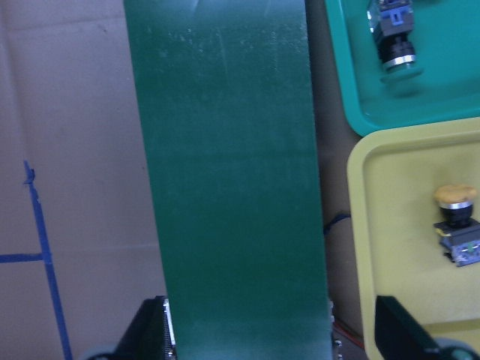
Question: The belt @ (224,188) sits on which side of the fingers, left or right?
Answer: left

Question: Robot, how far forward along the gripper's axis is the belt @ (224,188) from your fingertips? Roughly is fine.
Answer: 6 inches

